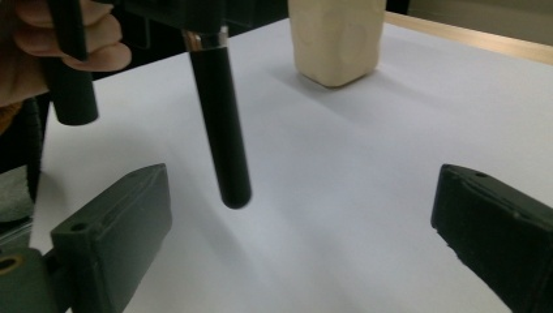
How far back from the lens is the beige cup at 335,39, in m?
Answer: The depth is 0.28m.
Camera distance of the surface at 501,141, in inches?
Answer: The depth is 9in.
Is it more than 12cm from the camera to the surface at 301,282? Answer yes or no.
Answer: Yes.
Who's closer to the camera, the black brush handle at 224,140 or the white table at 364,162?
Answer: The black brush handle is the nearer one.
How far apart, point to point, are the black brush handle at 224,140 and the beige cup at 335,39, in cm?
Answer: 20cm or so.
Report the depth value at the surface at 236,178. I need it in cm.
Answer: The camera is 14cm from the surface at 236,178.
